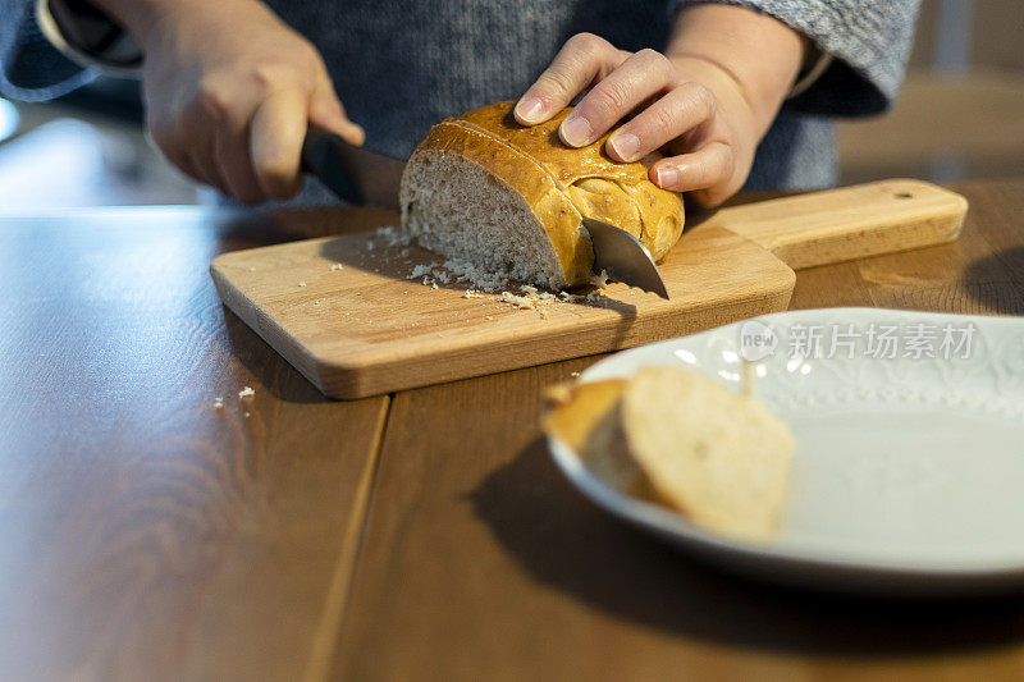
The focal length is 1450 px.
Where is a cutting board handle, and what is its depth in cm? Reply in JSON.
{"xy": [849, 220], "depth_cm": 65.5}
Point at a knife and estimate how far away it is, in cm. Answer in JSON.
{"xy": [387, 179], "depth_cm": 68.4}
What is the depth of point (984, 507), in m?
0.421
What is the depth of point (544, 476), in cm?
46.5
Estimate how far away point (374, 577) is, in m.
0.426
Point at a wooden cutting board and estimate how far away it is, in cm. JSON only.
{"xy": [462, 334], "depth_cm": 54.3}
